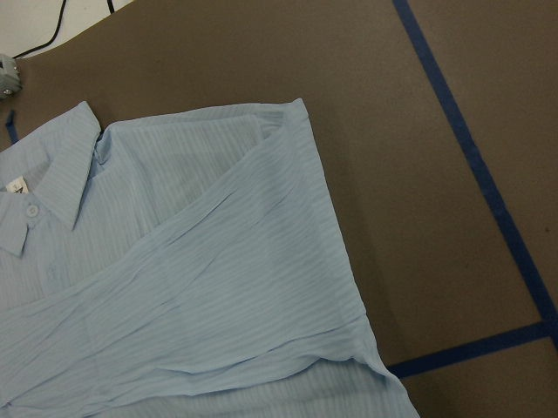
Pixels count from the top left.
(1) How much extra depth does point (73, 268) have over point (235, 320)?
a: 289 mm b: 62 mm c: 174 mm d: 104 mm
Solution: b
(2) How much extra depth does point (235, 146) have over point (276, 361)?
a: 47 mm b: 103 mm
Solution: a
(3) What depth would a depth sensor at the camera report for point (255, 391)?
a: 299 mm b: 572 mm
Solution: a
